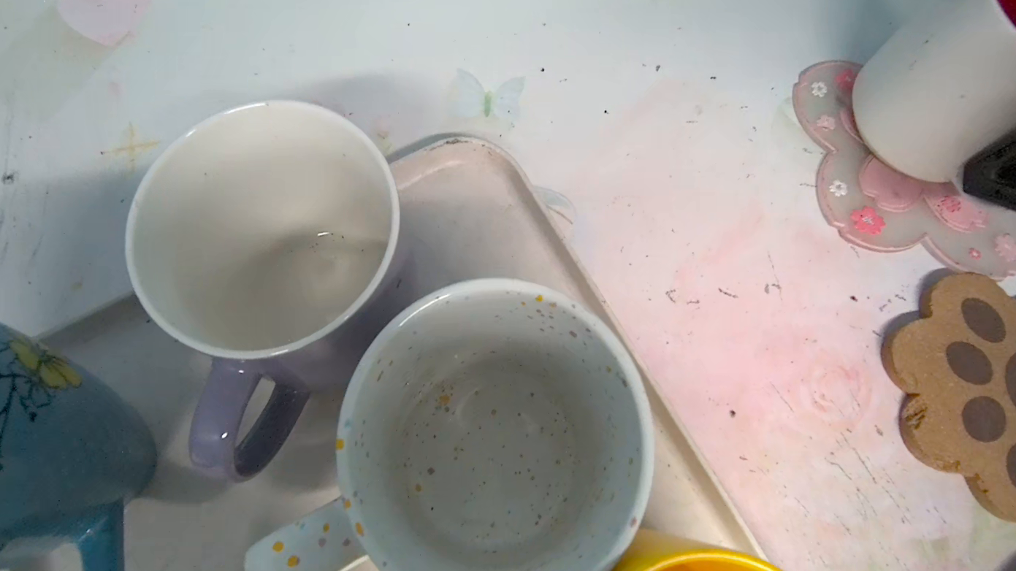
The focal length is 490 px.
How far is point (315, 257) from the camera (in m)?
0.246
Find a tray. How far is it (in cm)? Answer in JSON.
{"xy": [472, 201], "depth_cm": 26.5}
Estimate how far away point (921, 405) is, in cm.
24.6
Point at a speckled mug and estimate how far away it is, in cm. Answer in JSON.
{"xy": [494, 445], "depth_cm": 22.7}
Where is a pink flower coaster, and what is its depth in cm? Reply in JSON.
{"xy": [906, 216], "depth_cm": 27.9}
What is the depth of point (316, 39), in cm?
28.8
